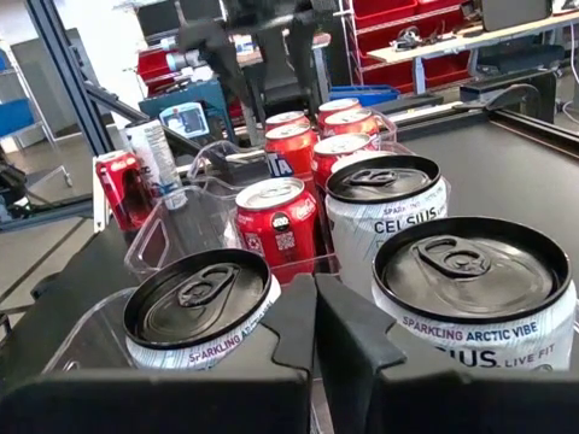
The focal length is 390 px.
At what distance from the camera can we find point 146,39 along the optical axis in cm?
364.6

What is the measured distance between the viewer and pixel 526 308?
0.10m

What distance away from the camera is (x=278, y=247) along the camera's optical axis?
11.19 inches

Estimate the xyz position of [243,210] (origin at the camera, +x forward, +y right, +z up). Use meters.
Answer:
(0.291, -0.035, 0.005)

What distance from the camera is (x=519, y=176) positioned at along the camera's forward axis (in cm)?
52.1

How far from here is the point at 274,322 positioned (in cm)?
7.4

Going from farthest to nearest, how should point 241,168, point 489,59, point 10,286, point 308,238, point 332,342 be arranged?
1. point 489,59
2. point 10,286
3. point 241,168
4. point 308,238
5. point 332,342

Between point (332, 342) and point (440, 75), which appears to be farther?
point (440, 75)

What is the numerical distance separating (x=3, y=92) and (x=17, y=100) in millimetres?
247

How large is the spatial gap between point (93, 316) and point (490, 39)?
3.10m

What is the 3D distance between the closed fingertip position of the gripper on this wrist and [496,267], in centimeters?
5.5

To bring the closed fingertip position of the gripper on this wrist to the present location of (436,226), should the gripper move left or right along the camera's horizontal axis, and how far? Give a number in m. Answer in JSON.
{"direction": "right", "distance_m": 0.045}

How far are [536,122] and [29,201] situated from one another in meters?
0.98

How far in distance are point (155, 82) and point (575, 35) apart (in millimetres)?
3656

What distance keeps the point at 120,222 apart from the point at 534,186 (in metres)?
0.60

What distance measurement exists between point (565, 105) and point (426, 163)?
391.9 centimetres

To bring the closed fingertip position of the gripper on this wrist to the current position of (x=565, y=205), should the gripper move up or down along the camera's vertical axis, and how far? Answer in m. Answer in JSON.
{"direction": "up", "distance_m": 0.032}

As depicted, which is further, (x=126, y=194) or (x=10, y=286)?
(x=10, y=286)

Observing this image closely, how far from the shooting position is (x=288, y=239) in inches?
11.09

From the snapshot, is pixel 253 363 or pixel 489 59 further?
pixel 489 59

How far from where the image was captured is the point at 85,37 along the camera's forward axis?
3846 millimetres

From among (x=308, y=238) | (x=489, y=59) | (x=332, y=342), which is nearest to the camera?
(x=332, y=342)

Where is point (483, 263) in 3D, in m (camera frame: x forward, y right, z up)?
(0.118, 0.058, -0.014)

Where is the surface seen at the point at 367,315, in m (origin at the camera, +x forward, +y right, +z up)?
(0.078, 0.015, -0.020)

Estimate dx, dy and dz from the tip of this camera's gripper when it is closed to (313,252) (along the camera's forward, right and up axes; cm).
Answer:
(18.5, 1.0, -0.8)

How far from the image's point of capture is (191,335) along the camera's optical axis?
11.9cm

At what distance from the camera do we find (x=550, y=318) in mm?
100
